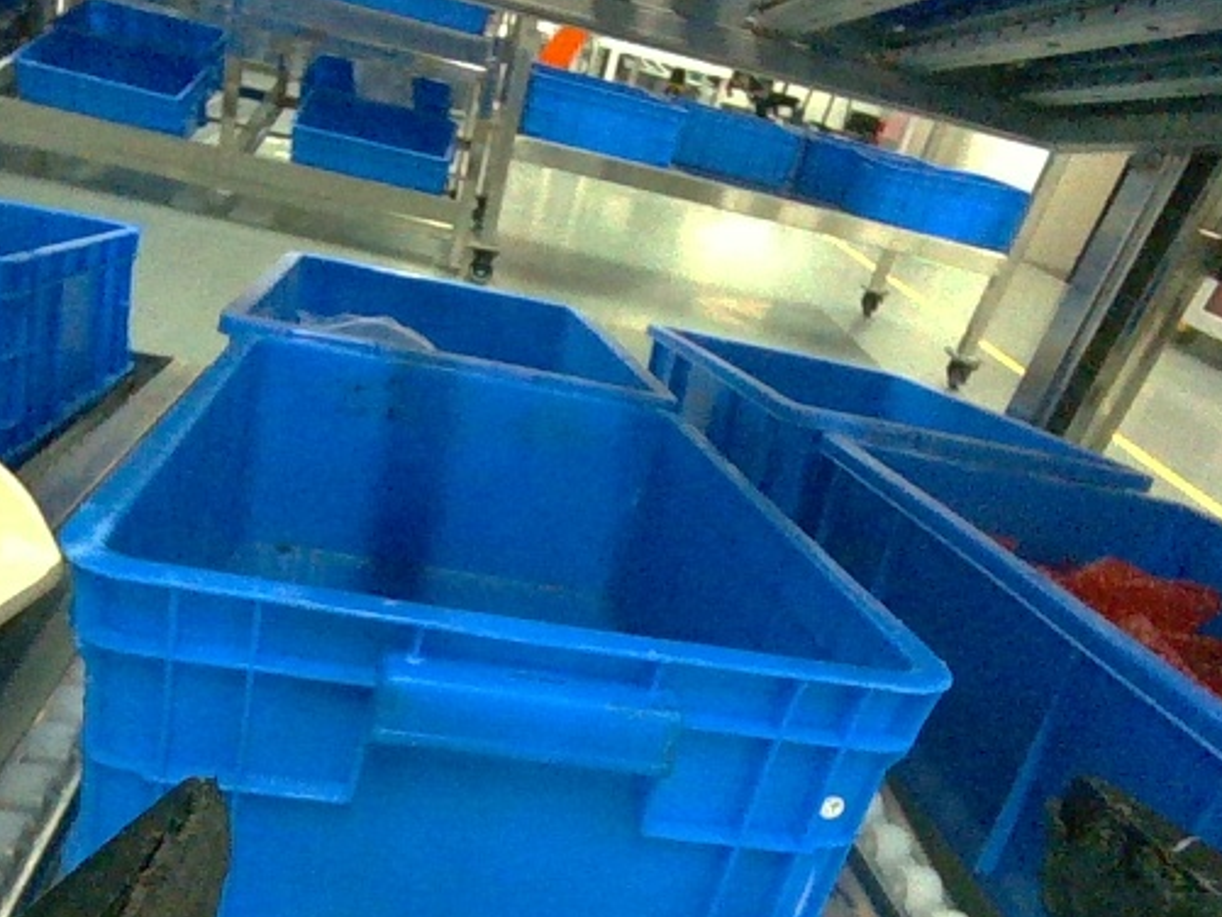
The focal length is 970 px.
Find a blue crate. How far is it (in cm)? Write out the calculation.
Location: (491, 664)
Edge pixels: (76, 631), (929, 702)
Apparent size = sqrt((929 - 76)**2 + (702 - 631)**2) = 856 px
Real size ~ 30.1 cm
Depth = focal length * real size / apparent size = 970 * 30.1 / 856 = 34.1 cm
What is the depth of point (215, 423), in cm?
54.6
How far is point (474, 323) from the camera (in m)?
1.12
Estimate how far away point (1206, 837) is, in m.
0.40
